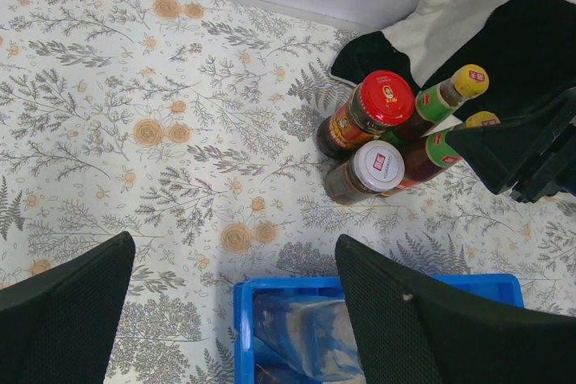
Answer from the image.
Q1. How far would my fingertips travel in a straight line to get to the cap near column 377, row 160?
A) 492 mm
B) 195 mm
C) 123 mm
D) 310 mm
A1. D

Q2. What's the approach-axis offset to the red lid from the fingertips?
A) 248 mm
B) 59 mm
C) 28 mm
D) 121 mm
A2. A

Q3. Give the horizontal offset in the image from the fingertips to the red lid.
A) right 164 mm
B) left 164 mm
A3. A

